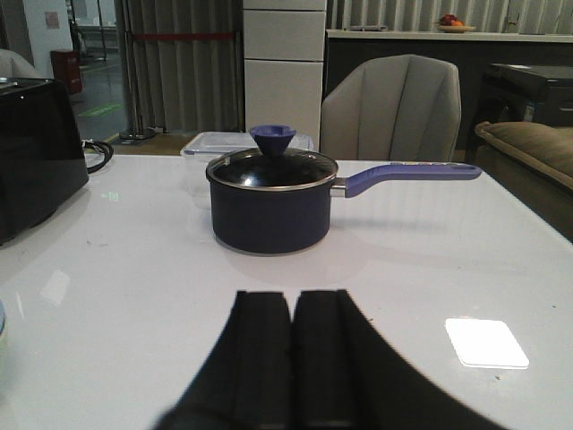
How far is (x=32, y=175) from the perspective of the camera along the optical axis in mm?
582

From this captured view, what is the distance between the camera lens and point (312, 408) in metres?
0.08

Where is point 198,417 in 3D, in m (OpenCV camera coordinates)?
(-0.014, 0.035, 0.074)

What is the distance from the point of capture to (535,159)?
1351mm

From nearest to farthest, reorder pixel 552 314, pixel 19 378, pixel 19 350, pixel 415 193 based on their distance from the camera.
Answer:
1. pixel 19 378
2. pixel 19 350
3. pixel 552 314
4. pixel 415 193

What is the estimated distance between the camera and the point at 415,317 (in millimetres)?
434

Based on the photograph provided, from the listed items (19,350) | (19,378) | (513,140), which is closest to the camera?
(19,378)

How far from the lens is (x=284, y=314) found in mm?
105

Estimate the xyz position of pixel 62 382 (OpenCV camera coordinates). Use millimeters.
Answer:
(-174, 140, 351)

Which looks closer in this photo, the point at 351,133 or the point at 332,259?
the point at 332,259

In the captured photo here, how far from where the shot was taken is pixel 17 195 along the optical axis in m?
0.56

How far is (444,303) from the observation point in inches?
18.02

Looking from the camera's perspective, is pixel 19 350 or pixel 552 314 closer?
pixel 19 350

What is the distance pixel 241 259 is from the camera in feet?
1.75

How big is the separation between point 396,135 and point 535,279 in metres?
1.15

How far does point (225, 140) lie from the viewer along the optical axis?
29.33 inches

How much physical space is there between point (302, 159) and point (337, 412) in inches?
19.96

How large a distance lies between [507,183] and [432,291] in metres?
1.20

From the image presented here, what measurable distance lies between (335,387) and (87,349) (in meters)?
0.36

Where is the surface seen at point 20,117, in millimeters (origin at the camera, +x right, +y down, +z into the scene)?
(-331, -109, 558)

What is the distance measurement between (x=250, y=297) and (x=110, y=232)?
0.53 meters

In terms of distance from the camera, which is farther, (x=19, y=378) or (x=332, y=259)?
(x=332, y=259)

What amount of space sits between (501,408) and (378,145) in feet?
4.44
